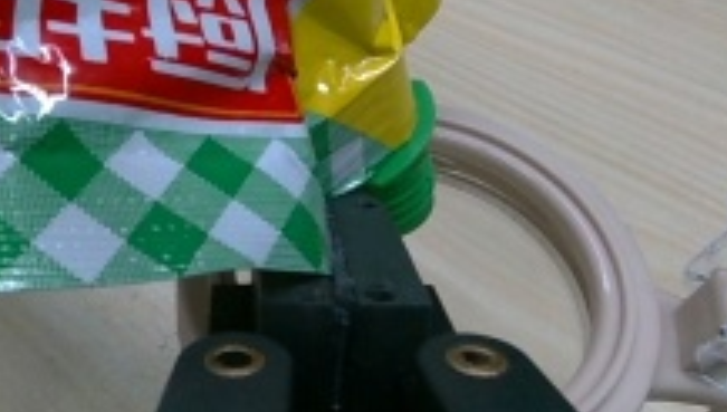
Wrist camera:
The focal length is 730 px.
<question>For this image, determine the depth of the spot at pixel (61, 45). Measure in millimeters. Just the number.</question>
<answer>65</answer>
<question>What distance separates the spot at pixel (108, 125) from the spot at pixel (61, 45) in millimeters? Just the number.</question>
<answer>9</answer>
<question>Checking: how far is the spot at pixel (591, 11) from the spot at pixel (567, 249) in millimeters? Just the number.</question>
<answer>258</answer>
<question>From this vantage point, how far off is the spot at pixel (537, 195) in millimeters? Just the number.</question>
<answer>142</answer>
